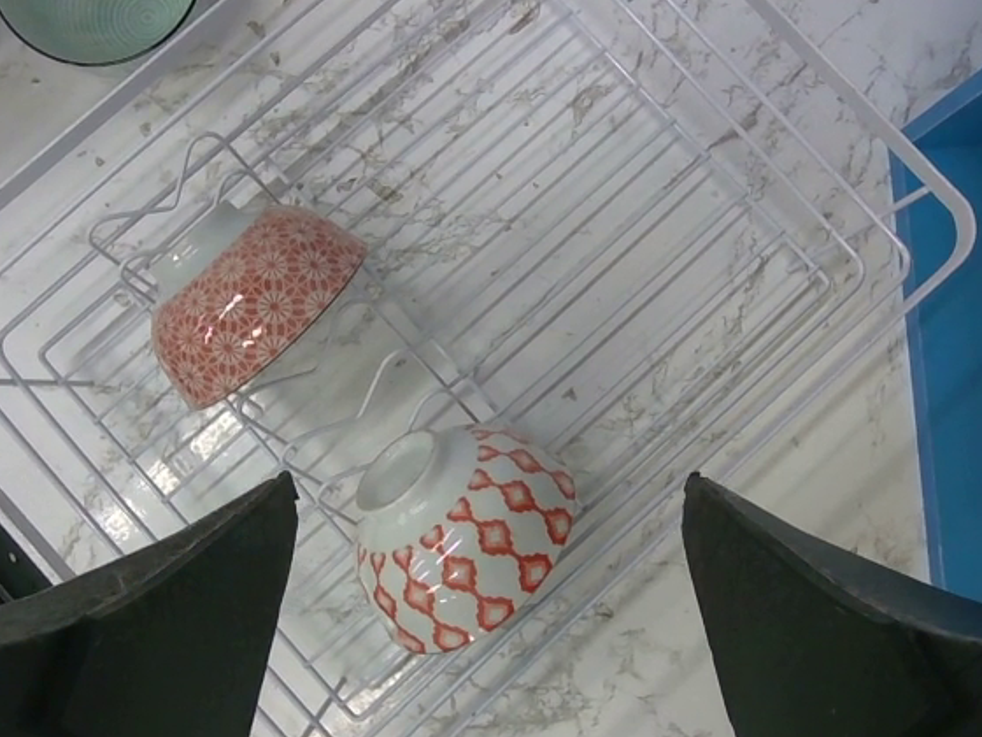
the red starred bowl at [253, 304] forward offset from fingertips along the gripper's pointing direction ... 13 cm
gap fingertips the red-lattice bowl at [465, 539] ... 14 cm
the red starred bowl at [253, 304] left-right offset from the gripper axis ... Left: 10 cm
